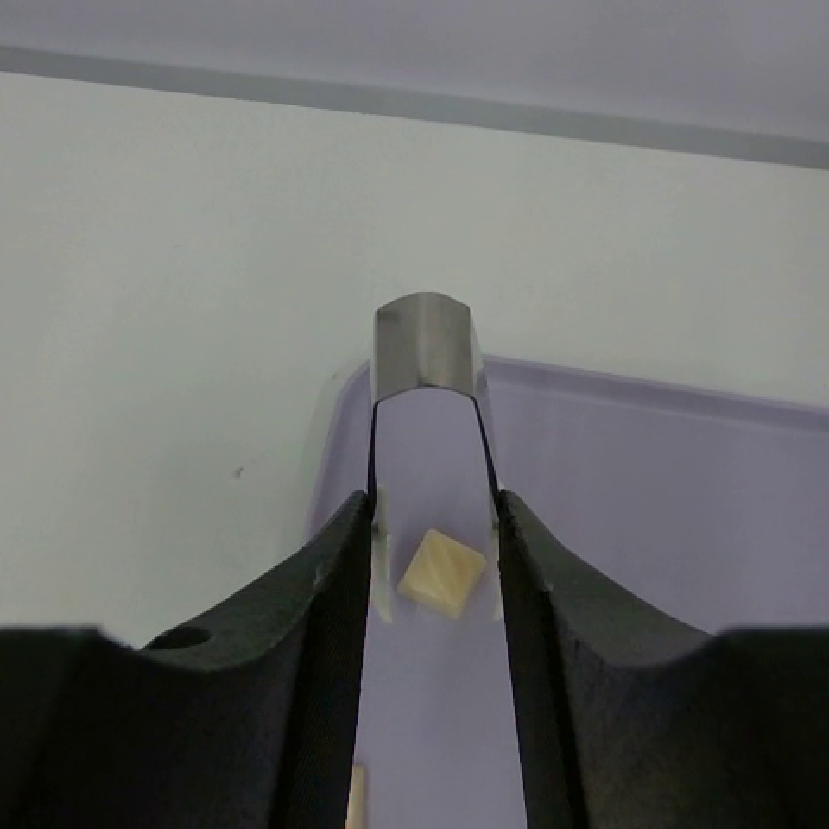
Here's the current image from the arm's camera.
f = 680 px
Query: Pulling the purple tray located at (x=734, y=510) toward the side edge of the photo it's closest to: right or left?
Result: right
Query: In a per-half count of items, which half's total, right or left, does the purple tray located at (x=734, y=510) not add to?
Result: left
